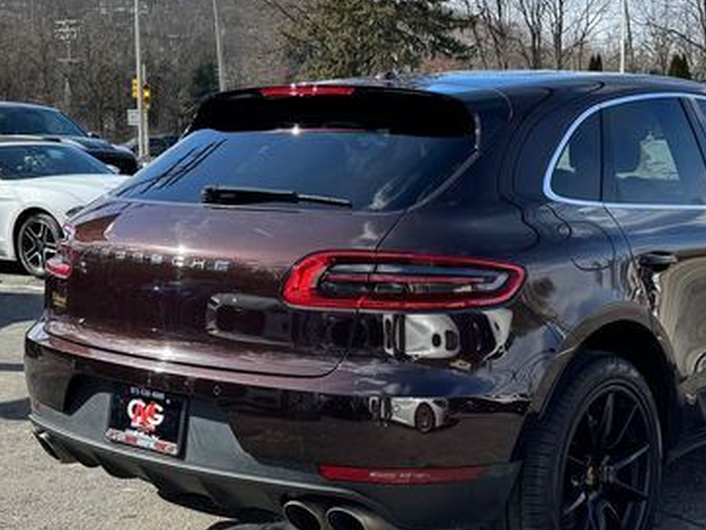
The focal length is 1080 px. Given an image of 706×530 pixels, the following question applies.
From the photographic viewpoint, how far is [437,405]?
2964mm

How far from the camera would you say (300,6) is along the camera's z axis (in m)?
65.8

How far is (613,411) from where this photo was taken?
3503 mm

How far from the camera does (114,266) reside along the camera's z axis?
3.58 meters

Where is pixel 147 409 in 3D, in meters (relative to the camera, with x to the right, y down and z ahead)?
(-0.62, 0.44, 3.38)

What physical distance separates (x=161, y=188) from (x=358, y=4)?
53.9 metres

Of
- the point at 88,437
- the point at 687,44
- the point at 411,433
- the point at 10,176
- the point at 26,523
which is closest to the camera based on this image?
the point at 411,433

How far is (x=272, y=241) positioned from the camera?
321 cm

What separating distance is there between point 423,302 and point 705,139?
75.3 inches

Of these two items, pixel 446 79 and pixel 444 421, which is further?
pixel 446 79

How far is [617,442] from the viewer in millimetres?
3560

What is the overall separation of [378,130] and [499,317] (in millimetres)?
830

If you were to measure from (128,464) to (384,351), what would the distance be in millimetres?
965

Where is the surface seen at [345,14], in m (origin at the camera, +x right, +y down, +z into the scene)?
(-0.38, -13.04, 56.35)

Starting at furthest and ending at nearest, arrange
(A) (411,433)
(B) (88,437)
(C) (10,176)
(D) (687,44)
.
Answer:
(D) (687,44), (C) (10,176), (B) (88,437), (A) (411,433)

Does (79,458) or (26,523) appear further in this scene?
(26,523)

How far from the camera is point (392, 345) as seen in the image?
3.00 m

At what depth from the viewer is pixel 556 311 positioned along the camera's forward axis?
10.5 ft

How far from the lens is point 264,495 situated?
3112 mm

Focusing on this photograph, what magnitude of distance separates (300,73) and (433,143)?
196 feet

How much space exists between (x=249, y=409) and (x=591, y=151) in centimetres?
150

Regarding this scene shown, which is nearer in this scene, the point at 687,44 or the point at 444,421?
the point at 444,421

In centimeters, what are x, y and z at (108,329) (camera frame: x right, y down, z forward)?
(-78, 21, 358)
